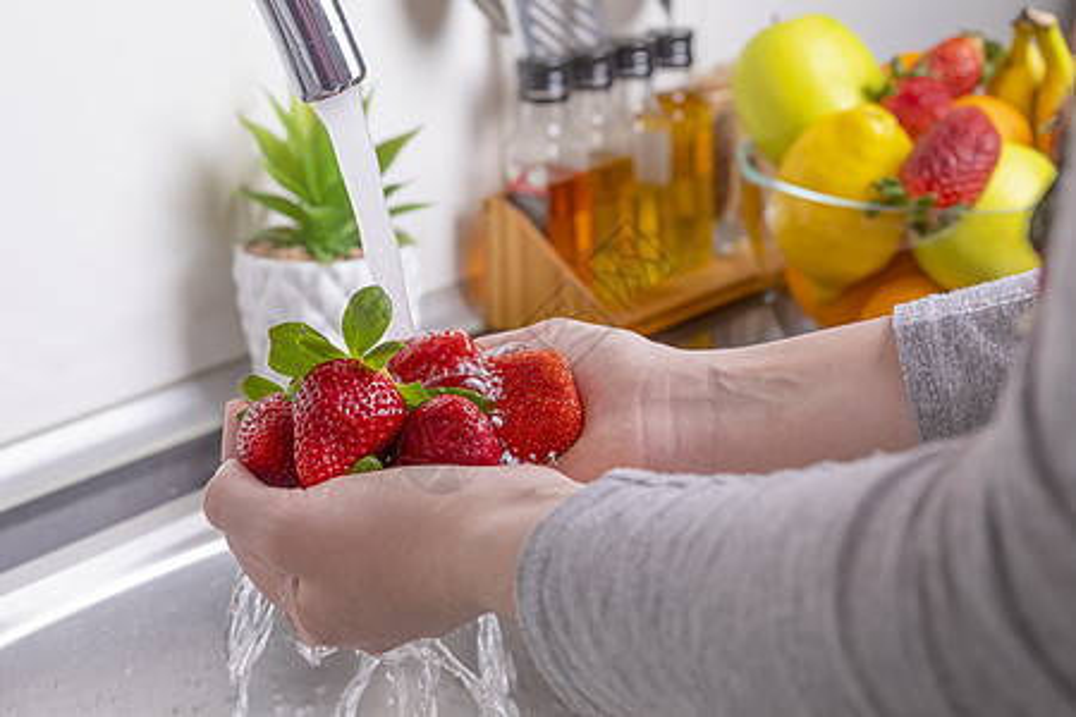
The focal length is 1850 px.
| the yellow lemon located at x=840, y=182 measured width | 76 millimeters |
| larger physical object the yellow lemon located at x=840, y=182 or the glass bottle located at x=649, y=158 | the glass bottle |
